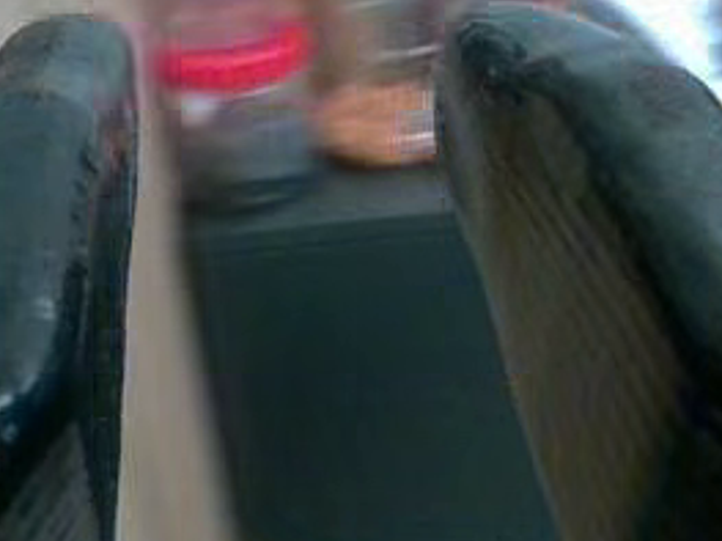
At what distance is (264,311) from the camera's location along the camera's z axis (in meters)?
0.792

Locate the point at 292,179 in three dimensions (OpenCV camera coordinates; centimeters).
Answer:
(-5.2, -6.6, 80.3)

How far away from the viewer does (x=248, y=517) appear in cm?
87.1

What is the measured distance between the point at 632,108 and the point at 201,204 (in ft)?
2.405

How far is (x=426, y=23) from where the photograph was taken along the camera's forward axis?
811 millimetres

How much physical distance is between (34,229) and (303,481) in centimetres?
81.4

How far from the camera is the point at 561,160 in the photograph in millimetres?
74

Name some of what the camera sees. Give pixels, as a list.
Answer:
- low black bench [404,374]

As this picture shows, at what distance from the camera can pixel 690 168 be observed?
0.222ft

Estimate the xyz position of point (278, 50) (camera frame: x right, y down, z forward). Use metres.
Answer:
(-0.059, -0.153, 0.765)

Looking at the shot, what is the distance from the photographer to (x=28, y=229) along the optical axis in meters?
0.061

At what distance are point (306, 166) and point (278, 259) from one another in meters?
0.082

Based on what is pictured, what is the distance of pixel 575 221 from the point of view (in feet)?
0.239

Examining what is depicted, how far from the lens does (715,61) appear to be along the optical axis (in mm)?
787
